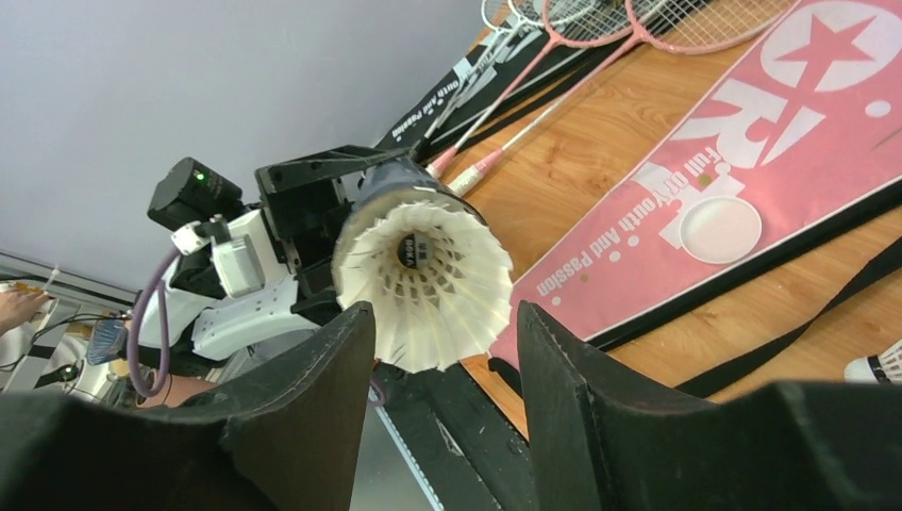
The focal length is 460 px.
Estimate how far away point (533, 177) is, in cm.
60.6
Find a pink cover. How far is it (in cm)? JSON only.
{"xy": [784, 144], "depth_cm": 41.0}
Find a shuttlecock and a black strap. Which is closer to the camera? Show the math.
Shuttlecock: at (421, 261), depth ≈ 19.7 cm
Black strap: at (734, 369), depth ≈ 37.5 cm
Compare the depths: 19.7 < 37.5
Answer: shuttlecock
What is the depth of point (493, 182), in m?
0.650
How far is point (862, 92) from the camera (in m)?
0.392
